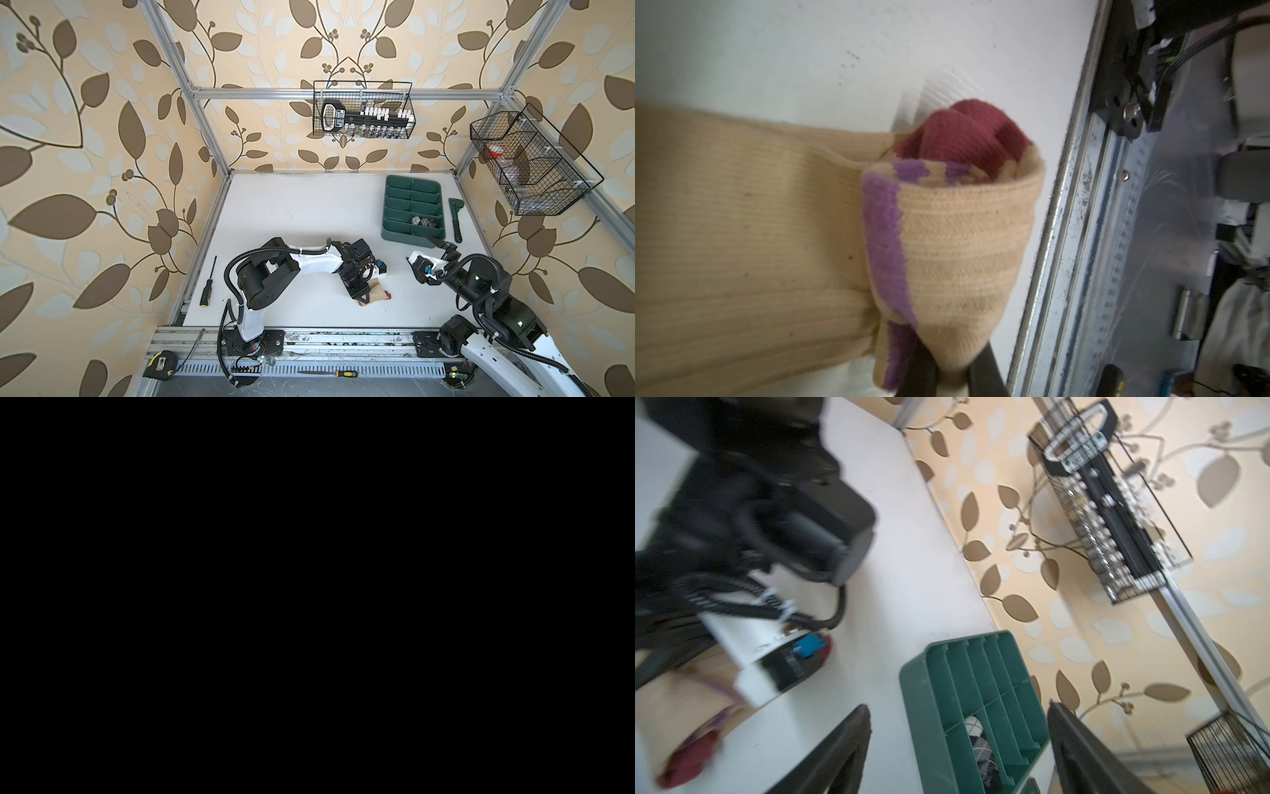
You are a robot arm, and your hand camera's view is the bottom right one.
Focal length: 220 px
What planar nudge makes the fingers point straight at the black argyle sock @ x=981, y=747?
A. left 36 mm and up 280 mm
B. right 36 mm and up 280 mm
C. right 36 mm and down 280 mm
D. left 36 mm and down 280 mm
-> C. right 36 mm and down 280 mm
What depth does the camera see the black argyle sock @ x=981, y=747 at?
A. 694 mm
B. 353 mm
-> B. 353 mm
In the direction the fingers point, how far is the green tray @ x=920, y=706 ahead of the jaws?
A. 290 mm
B. 161 mm
C. 523 mm
-> B. 161 mm
